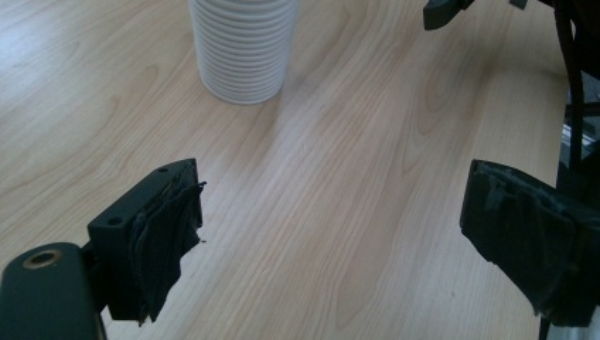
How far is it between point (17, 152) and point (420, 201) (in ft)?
0.945

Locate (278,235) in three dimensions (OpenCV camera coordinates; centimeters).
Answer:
(-1.5, 4.5, 20.9)

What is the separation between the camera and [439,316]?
0.203 metres

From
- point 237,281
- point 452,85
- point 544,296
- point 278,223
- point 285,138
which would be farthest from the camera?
point 452,85

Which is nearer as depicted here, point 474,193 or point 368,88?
point 474,193

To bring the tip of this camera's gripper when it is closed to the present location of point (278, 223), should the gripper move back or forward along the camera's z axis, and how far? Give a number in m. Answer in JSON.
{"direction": "forward", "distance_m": 0.101}

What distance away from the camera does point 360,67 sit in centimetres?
29.3

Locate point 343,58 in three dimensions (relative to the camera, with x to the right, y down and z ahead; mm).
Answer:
(41, -107, 294)

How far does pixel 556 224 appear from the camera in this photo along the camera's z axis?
0.066 m

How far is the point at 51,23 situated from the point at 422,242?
348 millimetres

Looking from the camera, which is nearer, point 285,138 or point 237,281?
point 237,281

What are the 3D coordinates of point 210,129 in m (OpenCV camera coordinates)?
(-0.069, -0.031, 0.236)

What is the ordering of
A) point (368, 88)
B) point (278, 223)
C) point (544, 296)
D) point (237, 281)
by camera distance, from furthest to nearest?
point (368, 88) > point (278, 223) > point (237, 281) > point (544, 296)

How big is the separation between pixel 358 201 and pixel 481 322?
0.376ft

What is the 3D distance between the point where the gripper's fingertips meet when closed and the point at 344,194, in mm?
123

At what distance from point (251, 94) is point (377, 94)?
0.381 ft

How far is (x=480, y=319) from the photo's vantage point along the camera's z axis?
20.7 centimetres

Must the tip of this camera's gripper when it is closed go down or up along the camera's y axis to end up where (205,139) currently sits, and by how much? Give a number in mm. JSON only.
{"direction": "up", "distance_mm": 25}

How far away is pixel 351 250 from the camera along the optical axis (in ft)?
0.699

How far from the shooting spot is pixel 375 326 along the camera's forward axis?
19.4 centimetres

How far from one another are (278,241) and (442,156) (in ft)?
0.520

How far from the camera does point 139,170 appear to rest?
213 mm

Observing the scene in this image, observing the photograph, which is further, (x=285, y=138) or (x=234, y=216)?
(x=285, y=138)

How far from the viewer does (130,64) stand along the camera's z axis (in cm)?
25.1

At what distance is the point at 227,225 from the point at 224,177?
0.036 meters

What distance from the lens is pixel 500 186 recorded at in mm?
80

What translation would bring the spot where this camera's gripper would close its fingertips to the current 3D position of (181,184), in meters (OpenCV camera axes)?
(-0.043, 0.002, -0.025)
